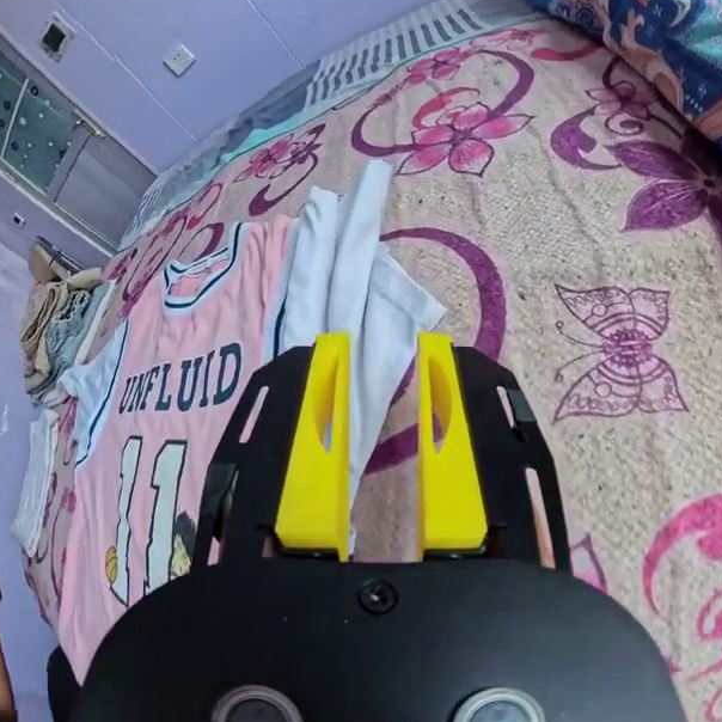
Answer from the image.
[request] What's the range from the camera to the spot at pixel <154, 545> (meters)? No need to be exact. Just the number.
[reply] 0.31
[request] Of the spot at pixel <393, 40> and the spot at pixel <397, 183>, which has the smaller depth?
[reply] spot at pixel <397, 183>
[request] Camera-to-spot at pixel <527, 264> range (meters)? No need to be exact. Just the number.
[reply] 0.22
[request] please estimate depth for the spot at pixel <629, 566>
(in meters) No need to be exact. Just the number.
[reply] 0.12
